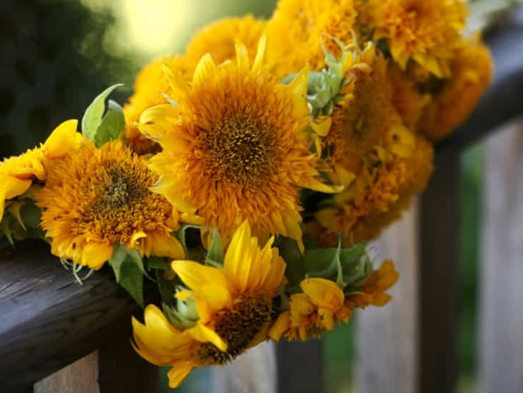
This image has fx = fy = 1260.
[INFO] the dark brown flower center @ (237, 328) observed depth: 750 millimetres
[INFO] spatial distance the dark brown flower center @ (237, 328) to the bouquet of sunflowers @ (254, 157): 104 millimetres
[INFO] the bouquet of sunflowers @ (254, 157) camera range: 771 millimetres
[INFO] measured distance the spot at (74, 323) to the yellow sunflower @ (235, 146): 145 millimetres
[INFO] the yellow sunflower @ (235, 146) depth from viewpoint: 767 millimetres
